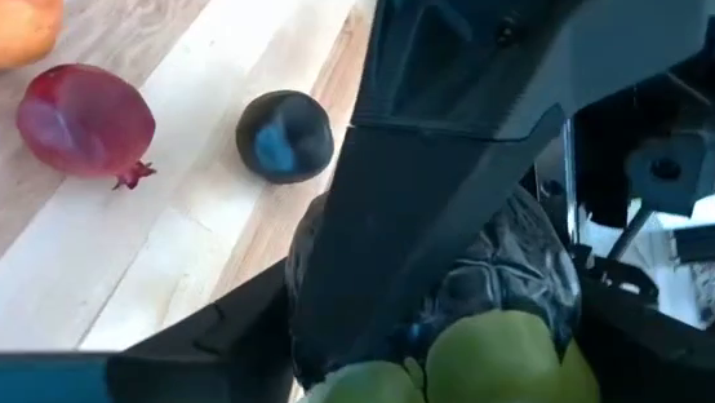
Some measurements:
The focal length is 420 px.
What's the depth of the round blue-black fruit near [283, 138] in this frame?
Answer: It's 9.1 in away.
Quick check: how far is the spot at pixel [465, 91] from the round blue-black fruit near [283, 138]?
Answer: About 7.2 in, straight-line.
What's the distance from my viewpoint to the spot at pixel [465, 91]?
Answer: Depth: 2.2 in.
